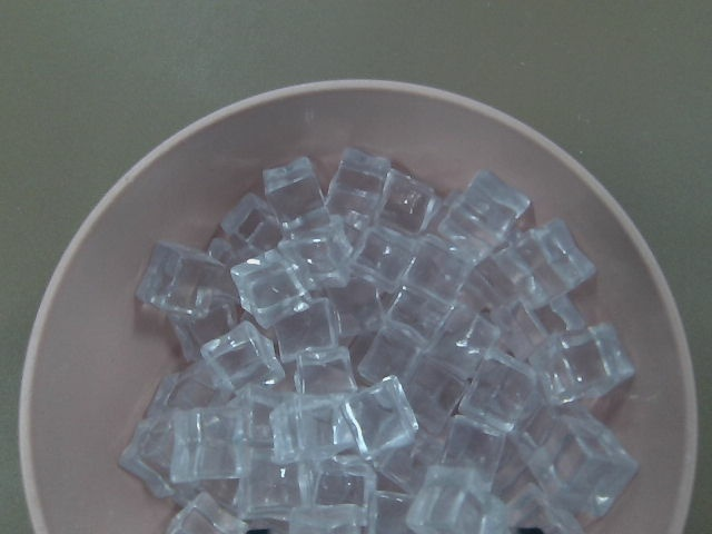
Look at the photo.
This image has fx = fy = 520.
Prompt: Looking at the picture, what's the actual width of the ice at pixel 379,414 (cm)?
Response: 2.3 centimetres.

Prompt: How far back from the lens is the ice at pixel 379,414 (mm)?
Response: 191 millimetres.

